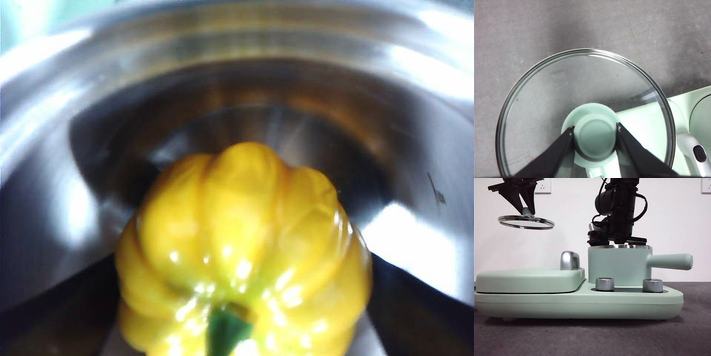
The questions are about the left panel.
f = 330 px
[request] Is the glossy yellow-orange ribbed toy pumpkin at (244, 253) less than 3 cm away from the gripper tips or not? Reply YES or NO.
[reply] NO.
